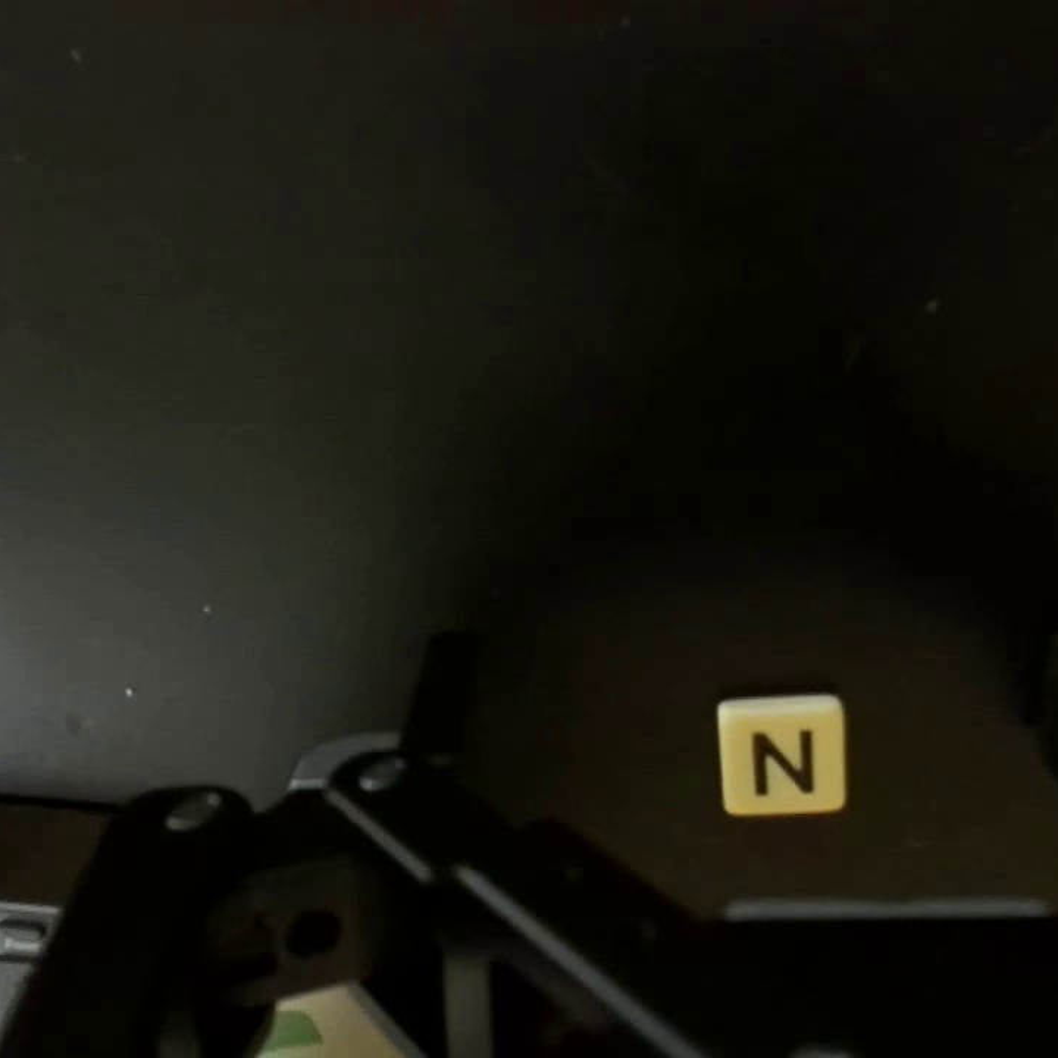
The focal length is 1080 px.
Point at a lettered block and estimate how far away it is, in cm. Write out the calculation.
Location: (778, 732)
Endpoints: (720, 759), (845, 752)
Size in the image = sqrt((845 - 720)**2 + (759 - 752)**2) = 125 px
Real size ~ 2.0 cm
Depth = focal length * real size / size in the image = 1080 * 2.0 / 125 = 17.3 cm
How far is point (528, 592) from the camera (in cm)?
16.5
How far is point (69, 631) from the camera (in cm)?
17.4
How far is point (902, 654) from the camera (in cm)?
16.3
